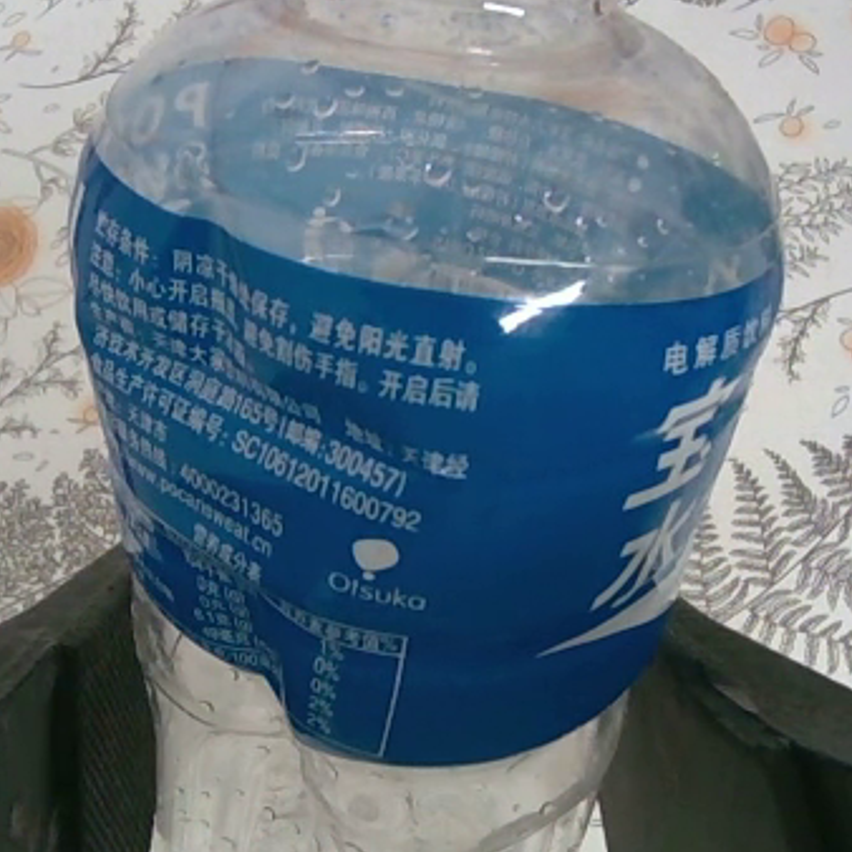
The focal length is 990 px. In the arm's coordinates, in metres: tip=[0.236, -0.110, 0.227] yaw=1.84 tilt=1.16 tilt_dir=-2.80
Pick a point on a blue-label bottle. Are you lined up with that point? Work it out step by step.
Blue-label bottle: at (429, 452)
Spot straight below the gripper: (374, 554)
Offset right in the picture ≈ 0.018 m
Offset up in the picture ≈ -0.004 m
Picture right, in the arm's axes = (cos(yaw), sin(yaw)) = (cos(1.84), sin(1.84)) = (-0.266, 0.964)
Picture up, in the arm's axes = (-sin(yaw), cos(yaw)) = (-0.964, -0.266)
Move = offset right · picture right + offset up · picture up = 0.018 · (-0.266, 0.964) + (-0.004) · (-0.964, -0.266) = (-0.001, 0.018) m
Target = tip + move = (0.236, -0.110) + (-0.001, 0.018) = (0.235, -0.092) m
Length of the move = √((-0.001)² + 0.018²) = 0.018 m
Lined up (within 0.02 m)? 0.018 < 0.02, so yes
